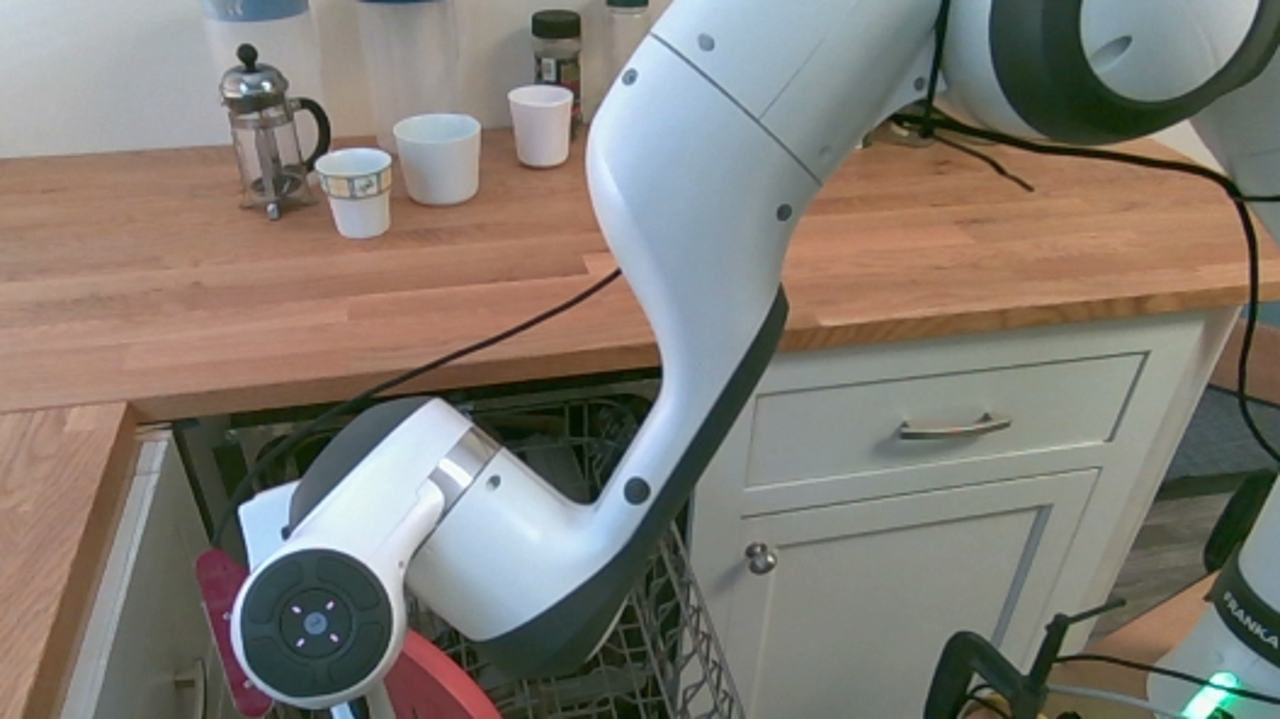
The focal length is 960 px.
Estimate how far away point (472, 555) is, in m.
0.498
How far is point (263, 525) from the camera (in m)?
0.586
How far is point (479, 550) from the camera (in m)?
0.498
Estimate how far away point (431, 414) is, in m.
0.512
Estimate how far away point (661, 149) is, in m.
0.404
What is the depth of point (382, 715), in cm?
61.1
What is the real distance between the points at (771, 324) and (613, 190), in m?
0.098
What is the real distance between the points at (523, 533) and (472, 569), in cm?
3.3
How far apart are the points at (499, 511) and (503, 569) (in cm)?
3.1
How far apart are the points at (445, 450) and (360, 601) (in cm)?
9.6
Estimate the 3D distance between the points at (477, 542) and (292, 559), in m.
0.096
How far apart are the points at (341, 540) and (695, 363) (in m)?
0.187
